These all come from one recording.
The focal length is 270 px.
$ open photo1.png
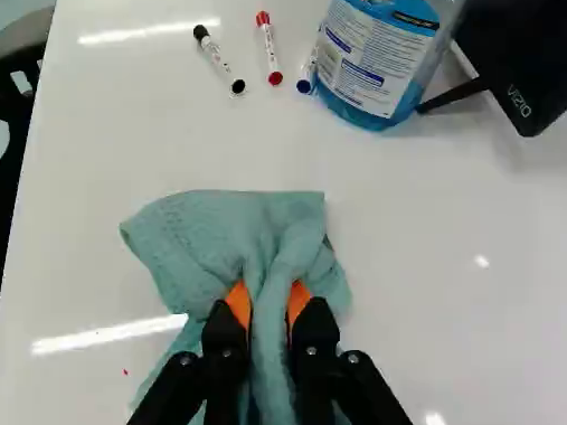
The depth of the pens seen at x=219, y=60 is 33 centimetres.
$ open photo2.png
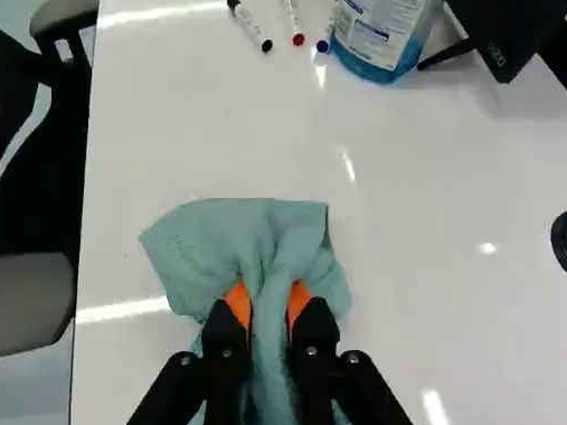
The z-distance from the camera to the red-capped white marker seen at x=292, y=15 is 40 centimetres.
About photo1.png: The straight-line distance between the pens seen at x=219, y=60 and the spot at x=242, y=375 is 34 centimetres.
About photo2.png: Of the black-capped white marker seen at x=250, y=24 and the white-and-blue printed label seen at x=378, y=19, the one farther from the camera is the black-capped white marker.
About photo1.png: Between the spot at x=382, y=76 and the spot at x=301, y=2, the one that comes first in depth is the spot at x=382, y=76.
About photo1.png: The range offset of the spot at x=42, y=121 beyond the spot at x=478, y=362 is 10 centimetres.
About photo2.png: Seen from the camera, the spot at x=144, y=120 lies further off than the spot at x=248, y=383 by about 22 centimetres.
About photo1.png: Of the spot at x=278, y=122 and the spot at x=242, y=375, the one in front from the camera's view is the spot at x=242, y=375.
